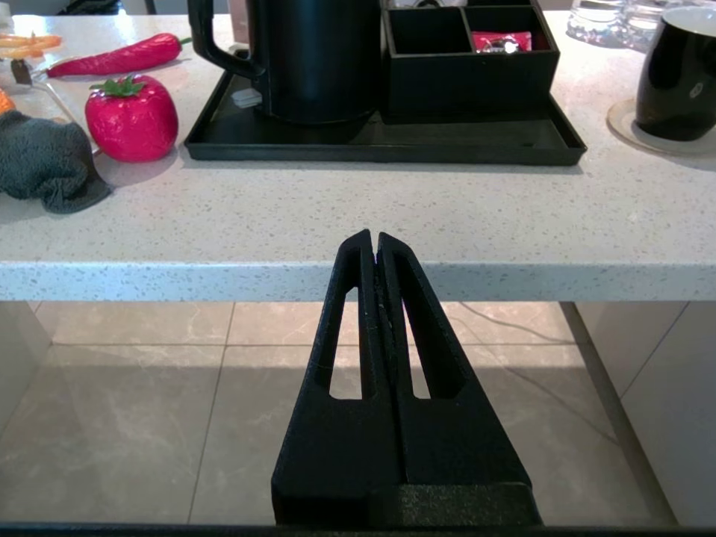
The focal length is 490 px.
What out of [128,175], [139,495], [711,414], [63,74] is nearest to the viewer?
[128,175]

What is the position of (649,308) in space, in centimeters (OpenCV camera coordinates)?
(63.5, 8.7, 106.9)

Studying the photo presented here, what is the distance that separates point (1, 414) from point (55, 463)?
0.652 feet

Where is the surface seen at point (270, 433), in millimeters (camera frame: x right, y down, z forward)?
(-220, 414, 1193)

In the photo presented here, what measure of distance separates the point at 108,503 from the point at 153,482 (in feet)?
0.335

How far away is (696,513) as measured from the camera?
0.948 metres

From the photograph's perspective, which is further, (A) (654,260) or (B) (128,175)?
(B) (128,175)

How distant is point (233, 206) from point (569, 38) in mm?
582

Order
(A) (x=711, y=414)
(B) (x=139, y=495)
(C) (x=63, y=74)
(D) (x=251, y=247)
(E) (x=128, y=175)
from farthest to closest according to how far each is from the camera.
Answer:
(B) (x=139, y=495) > (A) (x=711, y=414) > (C) (x=63, y=74) > (E) (x=128, y=175) > (D) (x=251, y=247)

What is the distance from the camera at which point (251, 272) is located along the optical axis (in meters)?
0.363

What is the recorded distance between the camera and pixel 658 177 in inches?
17.80

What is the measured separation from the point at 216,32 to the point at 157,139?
0.368 m

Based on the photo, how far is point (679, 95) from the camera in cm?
45.7

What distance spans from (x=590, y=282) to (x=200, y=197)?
33.3cm

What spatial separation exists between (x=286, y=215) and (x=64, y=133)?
0.664 ft

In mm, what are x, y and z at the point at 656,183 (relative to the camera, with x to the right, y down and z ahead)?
(269, -77, 445)

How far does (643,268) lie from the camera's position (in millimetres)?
380

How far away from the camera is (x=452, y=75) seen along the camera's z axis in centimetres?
49.7

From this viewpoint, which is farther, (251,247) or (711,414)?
(711,414)

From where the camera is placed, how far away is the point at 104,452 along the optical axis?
1130 millimetres

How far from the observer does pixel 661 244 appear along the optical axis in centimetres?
38.9

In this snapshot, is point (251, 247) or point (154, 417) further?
point (154, 417)

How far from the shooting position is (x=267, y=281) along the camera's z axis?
369mm
